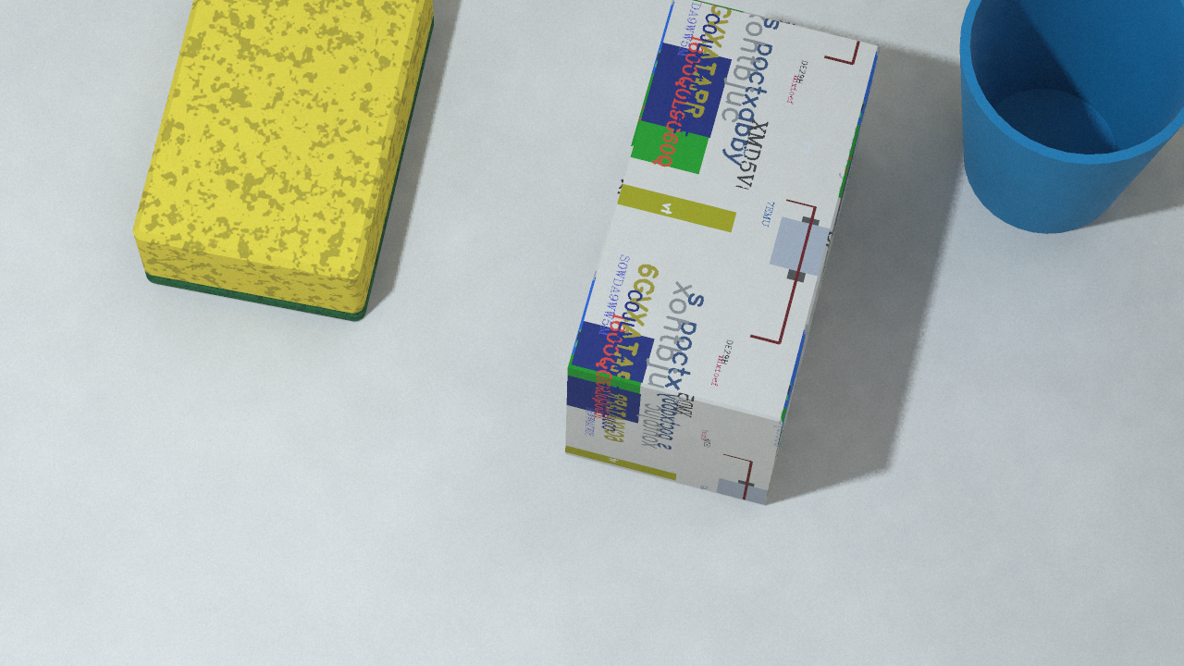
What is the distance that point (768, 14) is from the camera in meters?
1.046

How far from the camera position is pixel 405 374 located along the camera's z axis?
3.289ft

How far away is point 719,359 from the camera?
922mm

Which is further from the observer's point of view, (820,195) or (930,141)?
(930,141)

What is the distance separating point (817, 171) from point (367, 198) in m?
0.136

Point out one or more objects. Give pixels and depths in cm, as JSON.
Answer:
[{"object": "box", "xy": [717, 249], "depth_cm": 93.4}]

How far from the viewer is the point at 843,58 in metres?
0.955

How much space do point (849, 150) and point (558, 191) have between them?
116 mm

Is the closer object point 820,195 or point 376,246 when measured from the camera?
point 820,195

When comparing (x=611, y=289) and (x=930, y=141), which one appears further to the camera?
(x=930, y=141)

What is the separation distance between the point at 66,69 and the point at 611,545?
230mm

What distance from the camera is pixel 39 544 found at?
3.221 feet

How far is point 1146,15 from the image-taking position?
98.1 centimetres

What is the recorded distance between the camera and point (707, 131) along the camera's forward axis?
946 millimetres

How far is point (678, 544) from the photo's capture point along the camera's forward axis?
3.232ft

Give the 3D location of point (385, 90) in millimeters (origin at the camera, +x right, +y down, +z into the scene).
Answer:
(-62, -73, 993)

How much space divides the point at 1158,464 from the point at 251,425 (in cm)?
27.4

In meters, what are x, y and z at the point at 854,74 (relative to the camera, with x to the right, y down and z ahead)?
(0.076, -0.075, 0.954)
